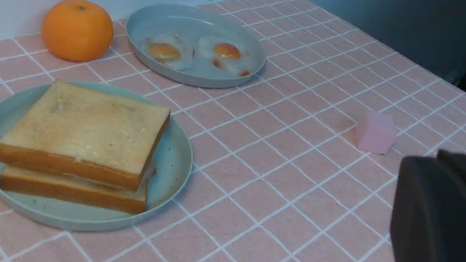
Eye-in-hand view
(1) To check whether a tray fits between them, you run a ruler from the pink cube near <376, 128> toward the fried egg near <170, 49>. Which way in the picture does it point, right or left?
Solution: left
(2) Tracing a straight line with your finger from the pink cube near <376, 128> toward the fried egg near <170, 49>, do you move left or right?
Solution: left
